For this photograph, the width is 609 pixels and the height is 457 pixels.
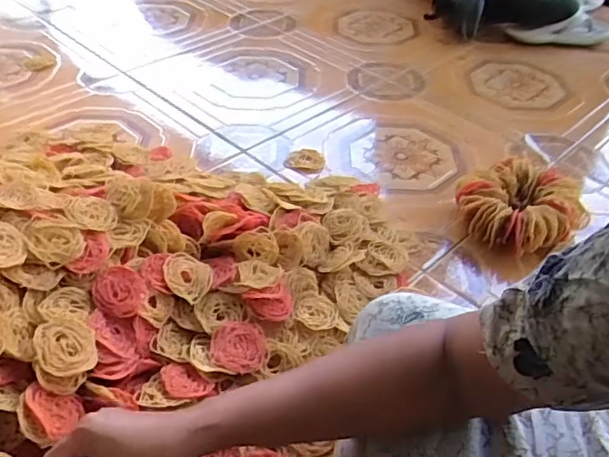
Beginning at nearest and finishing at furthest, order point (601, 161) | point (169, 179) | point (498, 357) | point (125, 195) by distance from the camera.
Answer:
point (498, 357), point (125, 195), point (169, 179), point (601, 161)

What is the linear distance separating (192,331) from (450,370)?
0.326m

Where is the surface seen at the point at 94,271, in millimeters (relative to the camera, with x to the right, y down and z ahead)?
(-235, 48, 641)

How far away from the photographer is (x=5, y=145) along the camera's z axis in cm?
101.1

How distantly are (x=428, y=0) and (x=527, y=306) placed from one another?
55.32 inches

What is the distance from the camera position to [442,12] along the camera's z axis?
138.7cm

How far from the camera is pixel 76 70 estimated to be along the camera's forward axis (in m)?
1.237

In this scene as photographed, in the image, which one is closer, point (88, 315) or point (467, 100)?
point (88, 315)

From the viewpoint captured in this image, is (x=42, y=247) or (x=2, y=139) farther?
(x=2, y=139)

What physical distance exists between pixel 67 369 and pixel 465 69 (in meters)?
1.055

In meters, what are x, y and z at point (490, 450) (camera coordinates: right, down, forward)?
(0.156, 0.186, 0.482)

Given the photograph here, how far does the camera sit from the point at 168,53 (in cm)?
132.0

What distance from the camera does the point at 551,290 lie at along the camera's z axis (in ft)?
1.176

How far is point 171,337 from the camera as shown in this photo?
66.3 centimetres

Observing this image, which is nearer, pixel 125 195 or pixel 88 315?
pixel 88 315

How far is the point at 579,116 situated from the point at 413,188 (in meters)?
0.448

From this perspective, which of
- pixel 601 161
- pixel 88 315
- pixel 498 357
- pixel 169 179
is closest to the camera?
pixel 498 357

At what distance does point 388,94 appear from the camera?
1.194 m

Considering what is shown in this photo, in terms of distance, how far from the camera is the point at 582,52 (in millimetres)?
1347

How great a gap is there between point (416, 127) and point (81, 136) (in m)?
0.607

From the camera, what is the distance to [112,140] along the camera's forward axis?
101.3 centimetres

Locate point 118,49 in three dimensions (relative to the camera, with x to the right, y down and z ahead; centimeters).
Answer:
(-42.7, -41.2, 131.9)

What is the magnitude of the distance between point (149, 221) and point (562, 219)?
22.42 inches
